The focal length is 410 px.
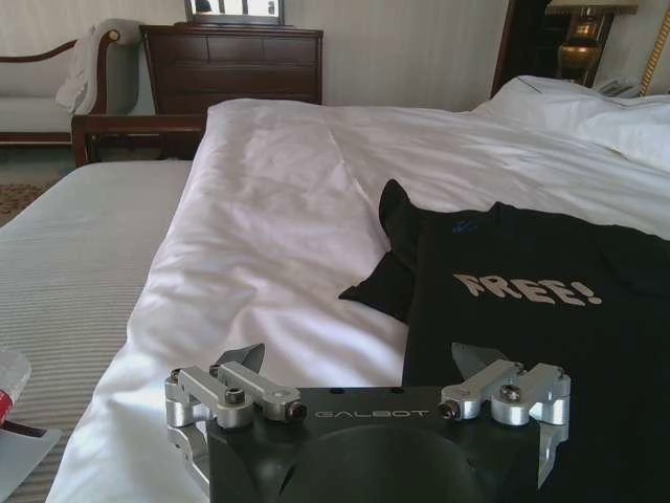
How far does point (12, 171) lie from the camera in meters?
2.598

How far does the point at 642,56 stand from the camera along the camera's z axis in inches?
83.55

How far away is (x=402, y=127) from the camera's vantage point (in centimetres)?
119.4

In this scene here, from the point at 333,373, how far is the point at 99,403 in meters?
0.189

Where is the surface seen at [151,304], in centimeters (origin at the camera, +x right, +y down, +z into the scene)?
(-19.7, 5.0, 43.7)

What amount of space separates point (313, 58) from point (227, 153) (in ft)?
6.984

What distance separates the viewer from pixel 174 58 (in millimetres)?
2617

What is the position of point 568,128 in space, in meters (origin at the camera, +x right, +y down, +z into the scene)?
(0.687, -0.382, 1.211)

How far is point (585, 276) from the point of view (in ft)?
1.695

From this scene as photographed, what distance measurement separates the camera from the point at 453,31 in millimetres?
3276

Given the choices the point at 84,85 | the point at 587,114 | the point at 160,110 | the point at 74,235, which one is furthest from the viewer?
the point at 160,110

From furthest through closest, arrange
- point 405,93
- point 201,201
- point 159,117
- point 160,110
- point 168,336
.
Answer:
1. point 405,93
2. point 160,110
3. point 159,117
4. point 201,201
5. point 168,336

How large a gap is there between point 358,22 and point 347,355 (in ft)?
11.001

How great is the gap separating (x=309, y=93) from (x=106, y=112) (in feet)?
4.251

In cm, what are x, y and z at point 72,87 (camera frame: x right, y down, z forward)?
(-165.4, -106.5, 256.1)

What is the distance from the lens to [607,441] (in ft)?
0.953

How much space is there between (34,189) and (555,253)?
272.9 cm

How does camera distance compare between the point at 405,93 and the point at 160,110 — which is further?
the point at 405,93

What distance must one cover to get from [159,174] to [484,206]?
1024mm

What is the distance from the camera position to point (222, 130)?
1166mm

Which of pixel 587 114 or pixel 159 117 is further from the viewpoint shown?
pixel 159 117

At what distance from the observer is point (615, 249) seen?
23.12 inches

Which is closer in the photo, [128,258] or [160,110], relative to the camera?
[128,258]
